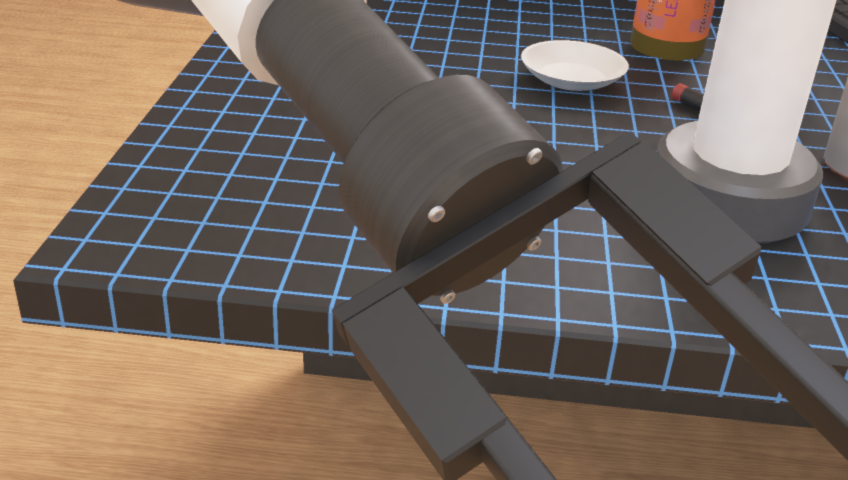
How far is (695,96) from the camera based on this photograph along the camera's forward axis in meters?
0.675

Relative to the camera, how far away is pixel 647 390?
1.348 meters

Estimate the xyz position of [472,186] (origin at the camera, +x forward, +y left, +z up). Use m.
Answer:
(0.274, -0.014, 0.015)

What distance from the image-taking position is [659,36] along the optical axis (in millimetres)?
750

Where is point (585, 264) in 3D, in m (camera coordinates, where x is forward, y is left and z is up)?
(0.509, -0.084, -0.013)

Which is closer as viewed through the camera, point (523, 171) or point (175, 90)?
point (523, 171)

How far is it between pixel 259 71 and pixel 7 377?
1.156 metres

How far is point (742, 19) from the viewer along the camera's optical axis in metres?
0.494

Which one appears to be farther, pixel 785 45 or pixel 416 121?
pixel 785 45

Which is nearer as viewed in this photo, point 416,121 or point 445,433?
point 445,433

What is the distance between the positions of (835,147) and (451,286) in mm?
390

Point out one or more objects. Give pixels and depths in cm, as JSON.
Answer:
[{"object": "bowl", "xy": [574, 64], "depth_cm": 72.9}]

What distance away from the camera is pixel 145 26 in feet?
8.186

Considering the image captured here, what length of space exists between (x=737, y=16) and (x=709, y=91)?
47 millimetres

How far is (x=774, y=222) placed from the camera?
20.63 inches

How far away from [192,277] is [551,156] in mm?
250

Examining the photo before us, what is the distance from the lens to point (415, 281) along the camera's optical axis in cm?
27.9

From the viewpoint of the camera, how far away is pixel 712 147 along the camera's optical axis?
533 mm
